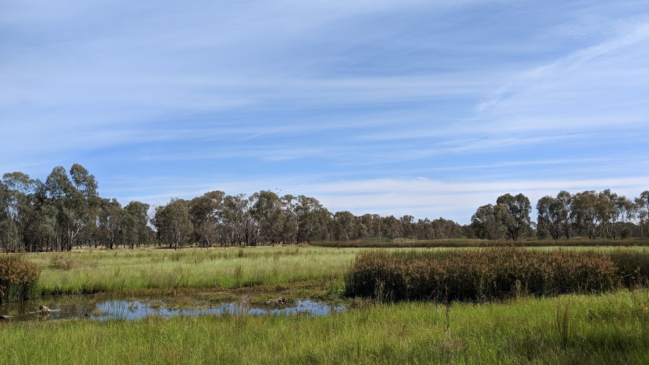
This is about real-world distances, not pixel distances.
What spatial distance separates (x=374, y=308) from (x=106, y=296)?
13.5 m

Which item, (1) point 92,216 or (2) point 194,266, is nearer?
(2) point 194,266

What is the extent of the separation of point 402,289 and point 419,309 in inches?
195

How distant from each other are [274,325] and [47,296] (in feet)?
47.2

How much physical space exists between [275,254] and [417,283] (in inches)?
785

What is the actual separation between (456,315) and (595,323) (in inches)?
119

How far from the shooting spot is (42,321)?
11516 millimetres

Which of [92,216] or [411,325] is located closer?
[411,325]

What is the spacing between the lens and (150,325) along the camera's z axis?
9.46 metres

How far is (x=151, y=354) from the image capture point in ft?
22.7

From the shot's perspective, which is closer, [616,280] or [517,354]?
[517,354]

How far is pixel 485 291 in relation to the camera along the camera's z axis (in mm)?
14609

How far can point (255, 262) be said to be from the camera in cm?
2623

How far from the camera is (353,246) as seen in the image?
68.9m

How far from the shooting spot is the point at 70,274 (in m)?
20.8

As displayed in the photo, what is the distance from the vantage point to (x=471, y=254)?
1878cm

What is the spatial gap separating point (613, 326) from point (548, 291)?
849 cm

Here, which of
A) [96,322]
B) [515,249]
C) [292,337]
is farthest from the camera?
[515,249]

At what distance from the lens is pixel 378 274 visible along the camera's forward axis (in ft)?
54.7

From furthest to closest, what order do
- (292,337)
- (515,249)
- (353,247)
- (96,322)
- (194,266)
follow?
(353,247) > (194,266) > (515,249) > (96,322) > (292,337)

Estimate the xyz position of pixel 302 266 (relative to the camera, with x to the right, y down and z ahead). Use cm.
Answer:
(-151, 564, 2480)

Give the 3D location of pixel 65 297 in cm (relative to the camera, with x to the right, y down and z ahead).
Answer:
(-1214, 540, 1731)

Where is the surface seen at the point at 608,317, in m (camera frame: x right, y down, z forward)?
(5.78, 2.74, 7.50)
